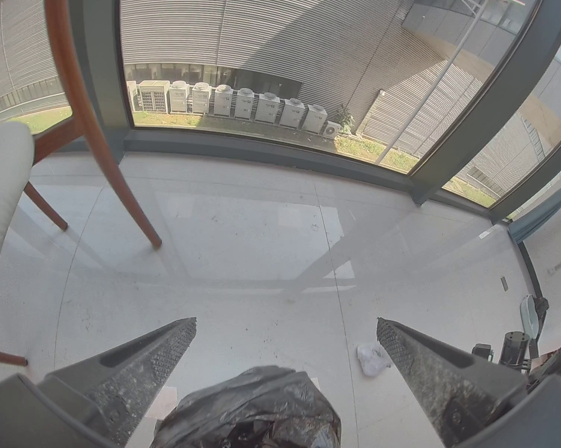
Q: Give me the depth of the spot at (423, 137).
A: about 70.5 cm
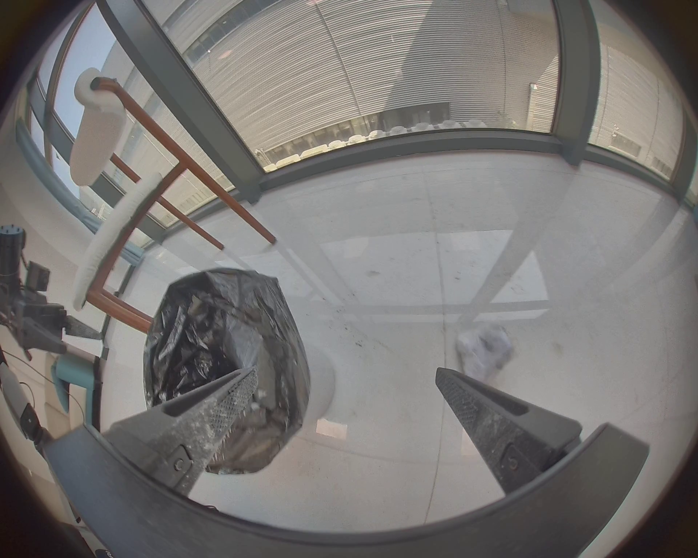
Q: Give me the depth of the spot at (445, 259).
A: about 38.4 cm
